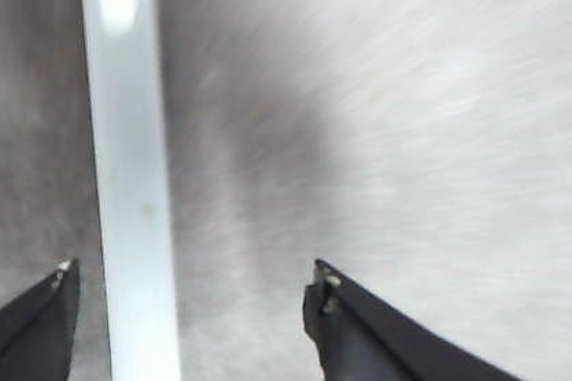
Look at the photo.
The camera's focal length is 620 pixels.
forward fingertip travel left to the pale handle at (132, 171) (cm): 4.4
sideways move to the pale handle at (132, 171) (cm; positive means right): -1.7
